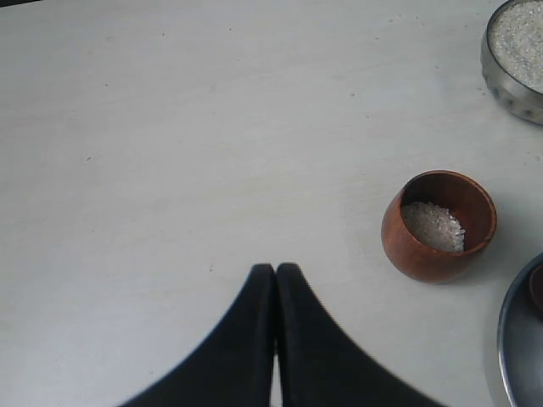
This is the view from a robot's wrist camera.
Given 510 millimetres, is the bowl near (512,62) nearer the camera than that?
Yes.
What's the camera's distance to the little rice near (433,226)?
Depth: 348 millimetres.
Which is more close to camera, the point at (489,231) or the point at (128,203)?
The point at (489,231), it seems.
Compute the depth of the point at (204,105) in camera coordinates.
Approximately 463 millimetres.
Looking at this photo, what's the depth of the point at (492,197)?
383 millimetres or so.
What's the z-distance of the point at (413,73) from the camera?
It's about 459 millimetres away.
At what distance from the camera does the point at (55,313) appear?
Approximately 367 millimetres.
